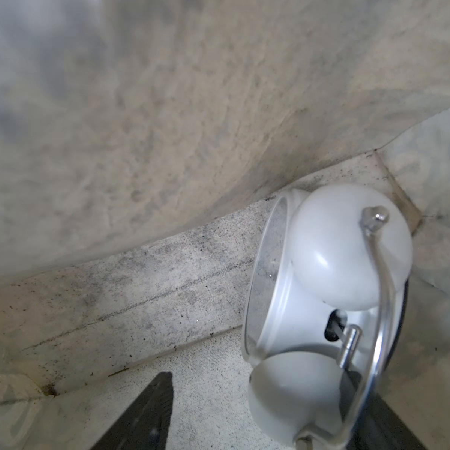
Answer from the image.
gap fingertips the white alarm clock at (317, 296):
3.7 cm
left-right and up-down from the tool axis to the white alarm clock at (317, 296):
2.1 cm right / 2.8 cm up
